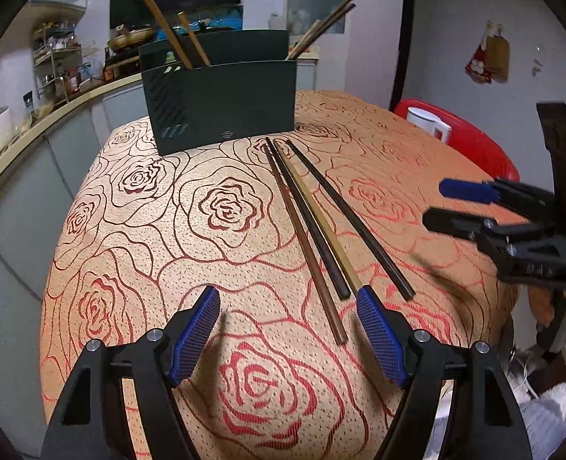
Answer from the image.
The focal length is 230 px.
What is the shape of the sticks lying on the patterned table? They are long, straight and slender.
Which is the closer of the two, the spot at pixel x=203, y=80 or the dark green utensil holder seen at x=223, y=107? The spot at pixel x=203, y=80.
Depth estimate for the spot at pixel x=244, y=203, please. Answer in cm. Approx. 20.9 centimeters.
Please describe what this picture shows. A table with a swirling pattern holds several slender sticks and a dark green container with more sticks in it, while dark gripper fingers with blue parts reach in from the edges and a kitchen-like room is visible behind.
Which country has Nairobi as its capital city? Kenya
